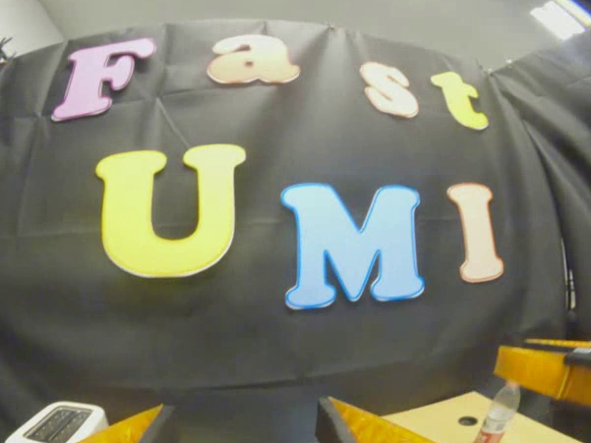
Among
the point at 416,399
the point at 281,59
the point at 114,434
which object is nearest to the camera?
the point at 114,434

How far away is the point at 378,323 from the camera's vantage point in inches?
27.94

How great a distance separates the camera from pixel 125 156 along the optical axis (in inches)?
26.20

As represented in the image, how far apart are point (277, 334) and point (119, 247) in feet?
1.381

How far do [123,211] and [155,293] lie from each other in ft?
0.736

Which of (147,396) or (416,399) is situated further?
(416,399)

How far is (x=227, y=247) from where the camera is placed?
0.665 m

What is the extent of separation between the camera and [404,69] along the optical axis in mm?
927

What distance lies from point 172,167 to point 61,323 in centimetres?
50.2

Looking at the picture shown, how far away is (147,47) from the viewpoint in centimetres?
77.6

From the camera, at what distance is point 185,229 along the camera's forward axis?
2.216 ft

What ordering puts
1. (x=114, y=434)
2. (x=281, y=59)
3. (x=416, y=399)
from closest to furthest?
1. (x=114, y=434)
2. (x=416, y=399)
3. (x=281, y=59)

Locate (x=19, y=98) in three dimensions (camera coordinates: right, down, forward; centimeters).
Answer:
(-78.8, -48.6, 60.9)

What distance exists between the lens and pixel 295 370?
0.649m

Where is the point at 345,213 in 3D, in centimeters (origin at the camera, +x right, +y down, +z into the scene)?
(11.9, -2.3, 74.0)

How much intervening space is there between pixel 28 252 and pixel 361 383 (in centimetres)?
90.3

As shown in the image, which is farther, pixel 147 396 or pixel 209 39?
pixel 209 39

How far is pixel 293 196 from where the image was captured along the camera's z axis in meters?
0.721

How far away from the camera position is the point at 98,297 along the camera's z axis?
576 millimetres

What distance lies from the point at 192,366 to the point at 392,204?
65.1 centimetres

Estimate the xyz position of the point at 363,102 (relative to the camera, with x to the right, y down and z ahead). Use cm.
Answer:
(20.7, -39.2, 84.1)

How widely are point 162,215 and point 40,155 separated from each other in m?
0.406

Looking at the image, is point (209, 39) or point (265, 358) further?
point (209, 39)
